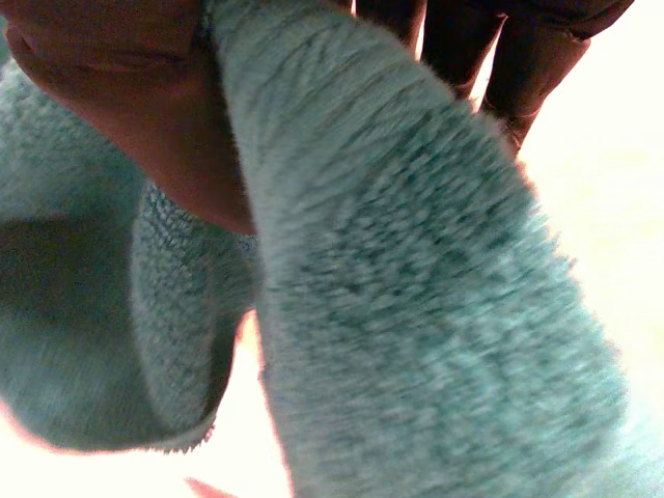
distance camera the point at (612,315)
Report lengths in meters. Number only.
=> 0.522
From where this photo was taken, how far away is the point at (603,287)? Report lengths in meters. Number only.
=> 0.530
